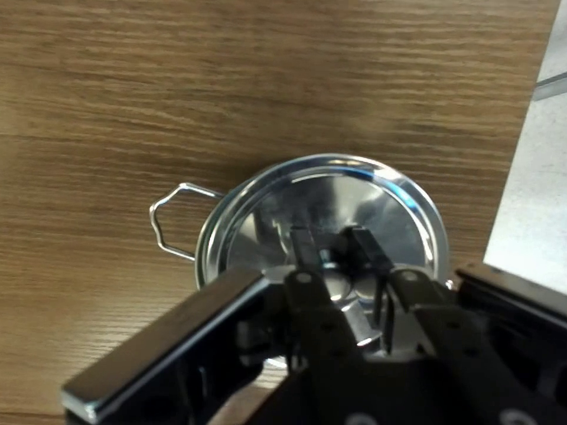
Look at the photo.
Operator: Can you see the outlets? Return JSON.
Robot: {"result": false}
Operator: Give the depth of the looped handle relative to the camera. In centimetres, please. Return JSON.
Robot: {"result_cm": 21.6}
Operator: How do the spot at pixel column 415, row 369 and the lid at column 387, row 206 compare, which is closer to the camera? Return JSON.
Robot: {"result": "spot at pixel column 415, row 369"}
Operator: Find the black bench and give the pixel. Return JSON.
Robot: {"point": null}
